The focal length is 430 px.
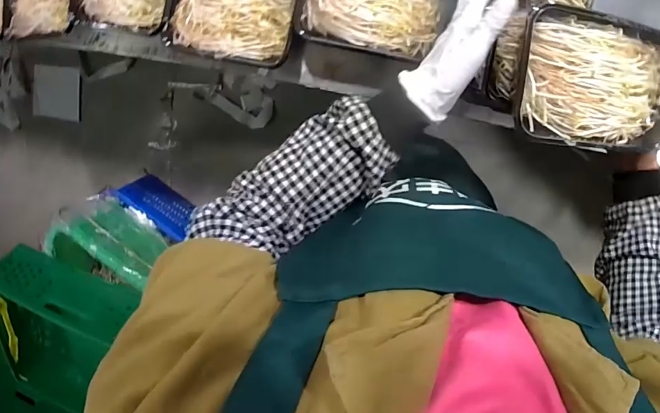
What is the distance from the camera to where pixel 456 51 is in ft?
1.054

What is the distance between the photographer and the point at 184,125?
1.463m

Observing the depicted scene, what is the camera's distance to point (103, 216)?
44.99 inches

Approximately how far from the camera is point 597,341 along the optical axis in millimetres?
233

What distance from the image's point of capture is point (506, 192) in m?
1.313

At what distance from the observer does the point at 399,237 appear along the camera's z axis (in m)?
0.300

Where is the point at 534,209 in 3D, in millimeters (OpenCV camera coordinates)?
(699, 24, 1361)

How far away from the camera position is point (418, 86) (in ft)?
1.119

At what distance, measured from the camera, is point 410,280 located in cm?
24.9

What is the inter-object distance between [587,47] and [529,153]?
1081 millimetres

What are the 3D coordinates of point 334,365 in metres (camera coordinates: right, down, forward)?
(0.000, 0.068, 0.176)

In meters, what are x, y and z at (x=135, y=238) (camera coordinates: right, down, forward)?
(-0.563, 0.104, 1.144)

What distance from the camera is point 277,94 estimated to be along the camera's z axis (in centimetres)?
138.1
